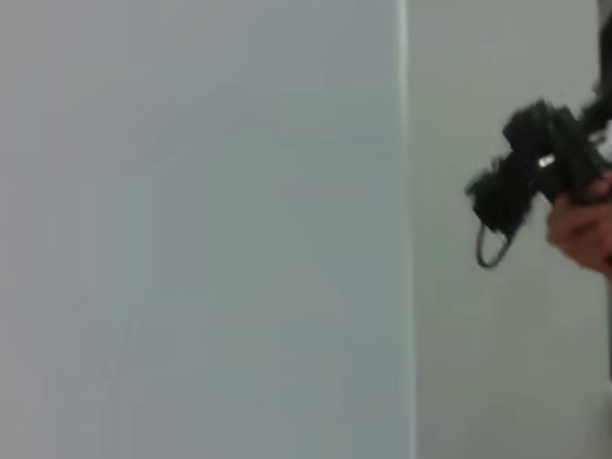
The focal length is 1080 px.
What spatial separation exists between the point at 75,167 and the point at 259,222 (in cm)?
14.1

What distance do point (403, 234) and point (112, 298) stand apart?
0.721 ft

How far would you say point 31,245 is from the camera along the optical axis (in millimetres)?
808

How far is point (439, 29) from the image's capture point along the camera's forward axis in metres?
2.166

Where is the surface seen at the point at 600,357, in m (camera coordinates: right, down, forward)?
(0.520, 0.226, 1.878)

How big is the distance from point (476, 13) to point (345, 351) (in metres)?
1.502

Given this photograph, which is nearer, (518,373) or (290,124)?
(290,124)

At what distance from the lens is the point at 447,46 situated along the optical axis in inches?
84.99

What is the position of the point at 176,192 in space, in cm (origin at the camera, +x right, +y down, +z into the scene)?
(-9.6, -2.8, 81.1)

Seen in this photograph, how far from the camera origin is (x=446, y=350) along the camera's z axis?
1.903 meters

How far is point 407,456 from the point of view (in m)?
0.782

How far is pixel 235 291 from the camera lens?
0.802 metres

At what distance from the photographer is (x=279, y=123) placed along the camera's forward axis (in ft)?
2.679

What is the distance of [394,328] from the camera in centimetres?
79.5

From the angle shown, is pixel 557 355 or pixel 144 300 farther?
pixel 557 355

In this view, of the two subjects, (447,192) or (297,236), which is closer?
(297,236)

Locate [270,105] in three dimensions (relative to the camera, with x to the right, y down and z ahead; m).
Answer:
(-0.026, -0.093, 0.818)

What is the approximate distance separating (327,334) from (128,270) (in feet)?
0.504

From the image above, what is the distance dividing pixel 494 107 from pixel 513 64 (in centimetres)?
9.6

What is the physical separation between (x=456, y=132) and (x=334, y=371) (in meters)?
1.393

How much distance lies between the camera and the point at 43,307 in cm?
80.3
